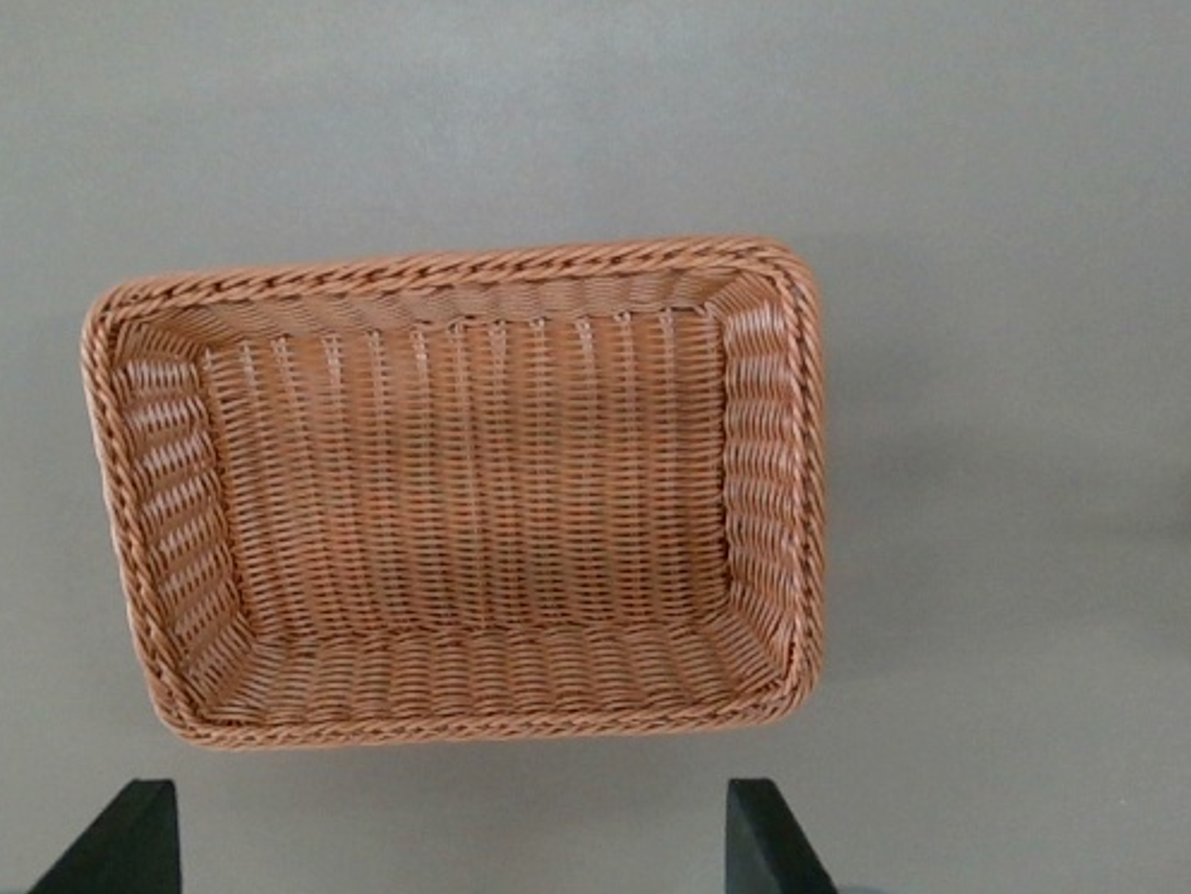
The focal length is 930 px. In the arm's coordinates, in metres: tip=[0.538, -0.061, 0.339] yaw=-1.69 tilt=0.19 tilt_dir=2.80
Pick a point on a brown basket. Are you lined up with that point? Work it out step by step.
Brown basket: pixel (434, 497)
Going straight down, the gripper lands at: (519, 397)
Offset right in the picture ~ -0.046 m
Offset up in the picture ~ -0.054 m
Picture right, in the arm's axes = (cos(yaw), sin(yaw)) = (cos(-1.69), sin(-1.69)) = (-0.119, -0.993)
Picture up, in the arm's axes = (-sin(yaw), cos(yaw)) = (0.993, -0.119)
Move = offset right * picture right + offset up * picture up = -0.046 * (-0.119, -0.993) + (-0.054) * (0.993, -0.119) = (-0.048, 0.052) m
Target = tip + move = (0.538, -0.061) + (-0.048, 0.052) = (0.490, -0.009) m
Distance to move = sqrt((-0.048)**2 + 0.052**2) = 0.071 m
Lined up (within 0.02 m)? 0.071 >= 0.02, so no
